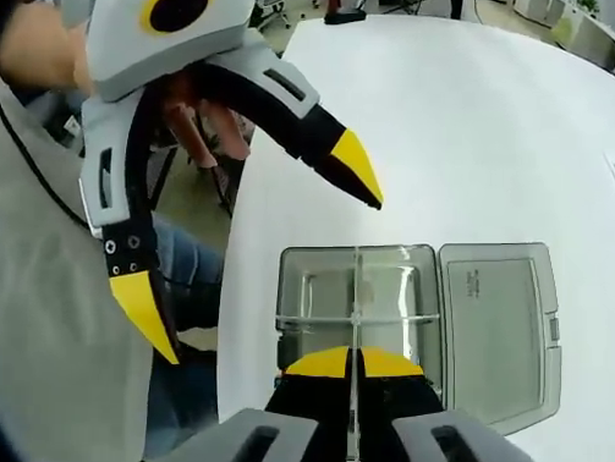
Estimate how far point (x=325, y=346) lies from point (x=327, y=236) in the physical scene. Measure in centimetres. 10.2 cm or so.
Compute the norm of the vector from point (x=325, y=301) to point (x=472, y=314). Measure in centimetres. That's roughly 12.6 cm.
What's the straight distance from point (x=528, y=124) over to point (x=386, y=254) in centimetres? 31.5 cm or so.
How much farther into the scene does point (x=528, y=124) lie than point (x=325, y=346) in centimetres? 4.2 cm farther.
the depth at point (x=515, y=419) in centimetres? The camera is 11.5 cm from point (x=515, y=419).
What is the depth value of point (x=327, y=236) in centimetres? Depth: 24.6 cm.
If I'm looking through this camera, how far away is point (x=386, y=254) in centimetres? The camera is 19.2 cm from point (x=386, y=254).
